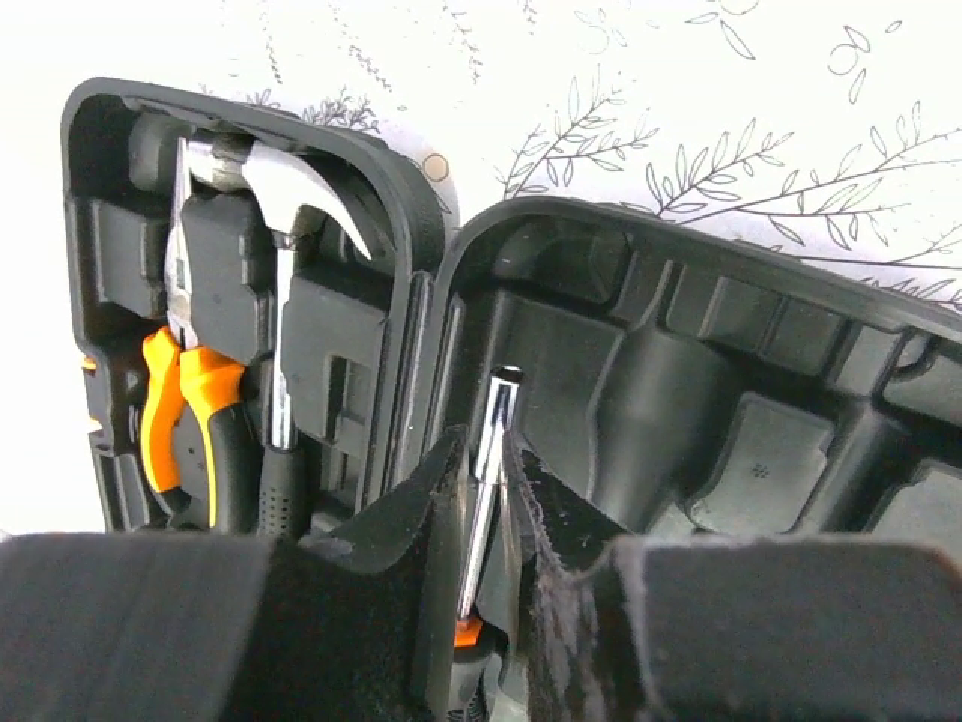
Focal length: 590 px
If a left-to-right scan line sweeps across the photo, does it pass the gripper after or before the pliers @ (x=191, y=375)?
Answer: after
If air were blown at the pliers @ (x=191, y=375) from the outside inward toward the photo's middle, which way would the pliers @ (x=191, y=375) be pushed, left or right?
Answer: right
